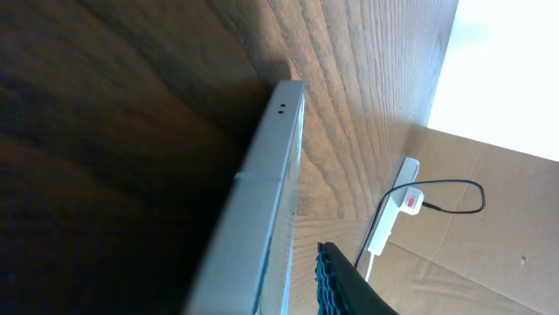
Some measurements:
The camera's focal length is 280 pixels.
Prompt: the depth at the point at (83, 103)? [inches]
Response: Somewhere near 1.6 inches.

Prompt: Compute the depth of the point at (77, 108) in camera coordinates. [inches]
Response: It's 1.5 inches away.

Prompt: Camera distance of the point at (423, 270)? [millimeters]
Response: I'd say 894 millimeters.

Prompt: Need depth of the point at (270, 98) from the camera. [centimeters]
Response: 7.6 centimeters or so.

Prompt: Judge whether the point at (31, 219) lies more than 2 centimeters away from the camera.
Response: Yes.

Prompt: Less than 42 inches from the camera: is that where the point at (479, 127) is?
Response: Yes.

